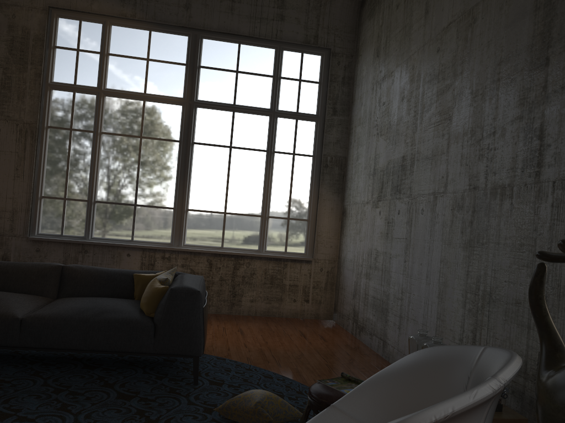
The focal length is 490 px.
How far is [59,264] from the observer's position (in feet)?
16.3

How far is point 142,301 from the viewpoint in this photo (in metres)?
4.34

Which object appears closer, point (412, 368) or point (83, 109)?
point (412, 368)

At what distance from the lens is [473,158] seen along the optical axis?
4136 mm

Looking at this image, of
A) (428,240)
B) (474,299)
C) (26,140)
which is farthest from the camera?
(26,140)

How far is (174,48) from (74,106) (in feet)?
5.68

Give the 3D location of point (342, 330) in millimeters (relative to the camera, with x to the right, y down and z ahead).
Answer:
(880, 1502, 7122)

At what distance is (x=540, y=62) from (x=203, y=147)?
16.9 feet

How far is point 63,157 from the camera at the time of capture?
7.24m

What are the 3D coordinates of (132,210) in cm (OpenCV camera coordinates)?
(-227, -26, 741)

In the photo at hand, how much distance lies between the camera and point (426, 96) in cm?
513

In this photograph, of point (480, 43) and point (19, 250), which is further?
point (19, 250)

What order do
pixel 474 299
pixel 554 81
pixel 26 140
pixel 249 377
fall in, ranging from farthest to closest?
1. pixel 26 140
2. pixel 249 377
3. pixel 474 299
4. pixel 554 81

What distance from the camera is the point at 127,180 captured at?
7390 millimetres

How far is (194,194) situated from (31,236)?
2.44 metres

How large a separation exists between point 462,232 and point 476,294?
0.58 meters

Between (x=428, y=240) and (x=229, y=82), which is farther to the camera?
(x=229, y=82)

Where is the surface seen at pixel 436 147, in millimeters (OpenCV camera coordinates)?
(1516, -782, 4808)

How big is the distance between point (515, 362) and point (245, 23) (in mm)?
7117

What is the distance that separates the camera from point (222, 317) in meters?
7.31

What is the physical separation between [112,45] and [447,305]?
6071mm

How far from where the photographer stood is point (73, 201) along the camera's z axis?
286 inches

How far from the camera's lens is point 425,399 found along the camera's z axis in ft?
6.72
